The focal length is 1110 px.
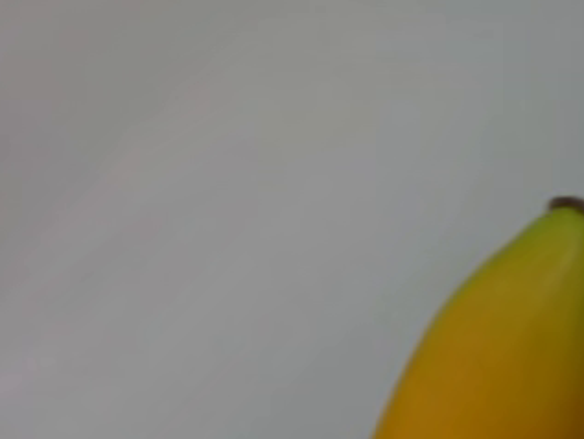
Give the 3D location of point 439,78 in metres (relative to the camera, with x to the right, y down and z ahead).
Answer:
(0.055, -0.053, 0.419)

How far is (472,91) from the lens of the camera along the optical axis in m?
0.41

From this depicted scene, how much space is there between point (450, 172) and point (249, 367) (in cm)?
10.1

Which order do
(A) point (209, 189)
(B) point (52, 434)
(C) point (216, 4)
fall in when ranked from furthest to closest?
1. (C) point (216, 4)
2. (A) point (209, 189)
3. (B) point (52, 434)

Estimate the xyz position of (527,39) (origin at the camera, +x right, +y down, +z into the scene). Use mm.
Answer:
(89, -68, 424)

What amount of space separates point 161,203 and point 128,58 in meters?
0.10

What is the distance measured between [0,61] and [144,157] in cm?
11.3

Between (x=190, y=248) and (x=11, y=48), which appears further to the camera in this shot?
(x=11, y=48)

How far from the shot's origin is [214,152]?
16.44 inches

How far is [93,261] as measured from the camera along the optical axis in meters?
0.39

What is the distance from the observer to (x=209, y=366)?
0.34 meters

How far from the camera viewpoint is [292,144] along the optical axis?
0.41 m

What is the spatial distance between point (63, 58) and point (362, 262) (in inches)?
7.78

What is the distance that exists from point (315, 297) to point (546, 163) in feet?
0.30

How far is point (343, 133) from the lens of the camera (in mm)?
408

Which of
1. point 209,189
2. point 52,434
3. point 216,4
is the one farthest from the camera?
point 216,4

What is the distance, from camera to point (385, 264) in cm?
35.3

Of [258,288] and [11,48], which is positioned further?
[11,48]

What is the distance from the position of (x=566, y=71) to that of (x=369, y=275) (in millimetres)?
117

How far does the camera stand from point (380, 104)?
1.365 feet

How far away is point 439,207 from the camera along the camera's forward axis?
36.6 cm

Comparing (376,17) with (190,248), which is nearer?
(190,248)

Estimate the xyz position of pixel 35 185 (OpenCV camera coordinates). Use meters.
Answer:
(-0.094, -0.012, 0.428)
